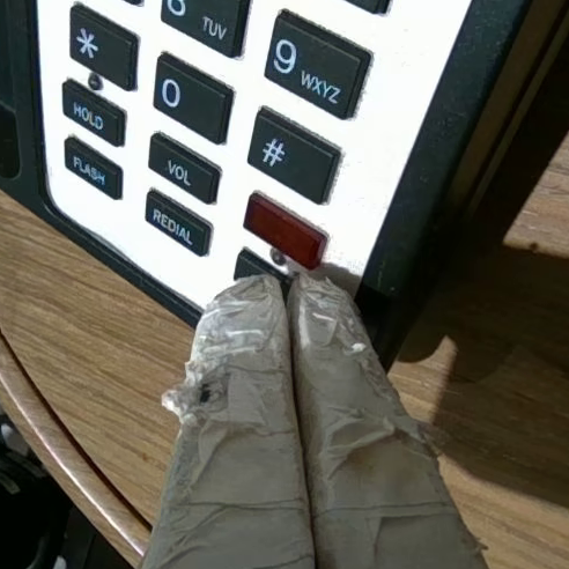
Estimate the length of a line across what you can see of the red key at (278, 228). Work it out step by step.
True size: about 1.4 cm
Edge pixels: (246, 208), (323, 256)
Size in the image = sqrt((323 - 246)^2 + (256 - 208)^2) = 91 px
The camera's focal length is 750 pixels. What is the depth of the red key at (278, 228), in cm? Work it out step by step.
Depth = focal length * true size / size in the image = 750 * 1.4 / 91 = 11.5 cm
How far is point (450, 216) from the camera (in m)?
0.101
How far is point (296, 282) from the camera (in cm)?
11.3
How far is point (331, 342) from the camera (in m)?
0.103
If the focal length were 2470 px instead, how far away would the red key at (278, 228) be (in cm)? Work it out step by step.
Depth = focal length * true size / size in the image = 2470 * 1.4 / 91 = 38.0 cm
